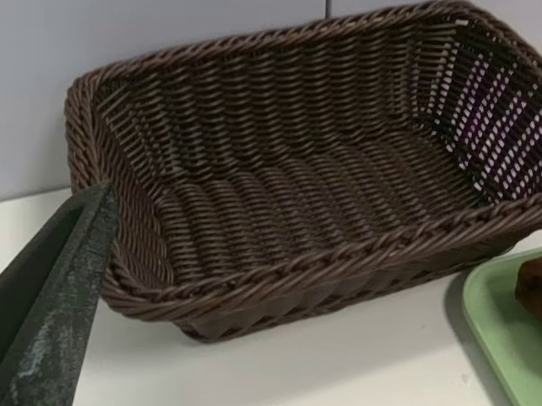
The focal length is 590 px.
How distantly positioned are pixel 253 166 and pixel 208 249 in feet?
0.27

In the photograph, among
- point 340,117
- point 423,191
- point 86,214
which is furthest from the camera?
point 340,117

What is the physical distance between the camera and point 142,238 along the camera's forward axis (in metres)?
0.36

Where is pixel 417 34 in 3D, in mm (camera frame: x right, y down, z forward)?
(106, -122, 425)

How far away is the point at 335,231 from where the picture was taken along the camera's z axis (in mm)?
403

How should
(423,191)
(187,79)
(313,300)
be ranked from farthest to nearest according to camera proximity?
1. (423,191)
2. (187,79)
3. (313,300)

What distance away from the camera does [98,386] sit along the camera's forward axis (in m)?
0.35

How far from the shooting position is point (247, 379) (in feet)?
1.14

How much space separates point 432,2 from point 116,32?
0.22 metres

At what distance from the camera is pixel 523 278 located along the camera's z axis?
0.36 m

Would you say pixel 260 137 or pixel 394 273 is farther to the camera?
pixel 260 137

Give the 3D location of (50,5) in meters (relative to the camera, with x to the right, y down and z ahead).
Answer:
(-0.131, -0.118, 0.357)

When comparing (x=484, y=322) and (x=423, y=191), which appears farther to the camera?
(x=423, y=191)

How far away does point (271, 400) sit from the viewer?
0.34 m

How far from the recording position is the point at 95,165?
0.32m

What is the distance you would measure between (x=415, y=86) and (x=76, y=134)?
25.6cm

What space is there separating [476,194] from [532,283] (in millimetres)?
89

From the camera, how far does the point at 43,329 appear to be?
0.08m

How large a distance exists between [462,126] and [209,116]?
7.39 inches

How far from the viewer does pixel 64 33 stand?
37.2 cm

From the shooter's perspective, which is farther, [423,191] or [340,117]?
[340,117]

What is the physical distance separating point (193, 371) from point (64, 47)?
21.9 centimetres

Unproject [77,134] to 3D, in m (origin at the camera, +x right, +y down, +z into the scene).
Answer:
(-0.111, -0.039, 0.342)
